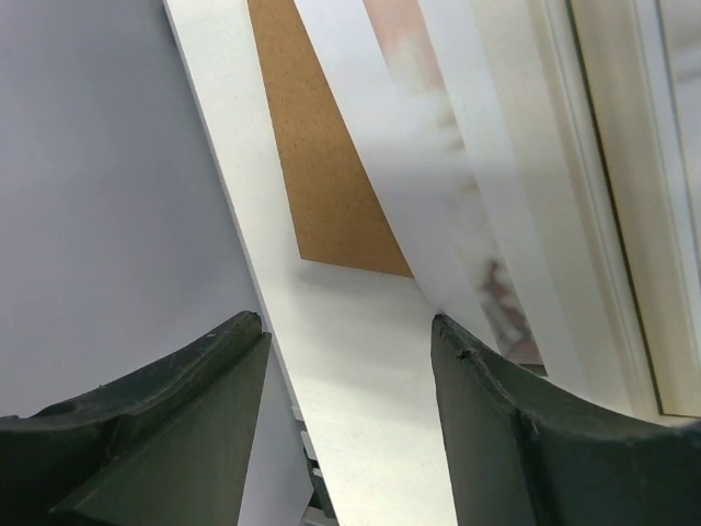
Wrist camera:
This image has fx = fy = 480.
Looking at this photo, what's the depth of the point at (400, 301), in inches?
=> Around 5.8 in.
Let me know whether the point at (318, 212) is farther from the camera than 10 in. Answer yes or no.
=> No.
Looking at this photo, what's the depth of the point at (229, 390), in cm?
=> Around 11.1 cm.
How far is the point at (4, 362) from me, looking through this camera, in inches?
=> Around 5.8 in.
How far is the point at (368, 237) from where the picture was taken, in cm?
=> Around 14.1 cm.
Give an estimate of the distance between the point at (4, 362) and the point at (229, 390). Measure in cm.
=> Around 8.5 cm.
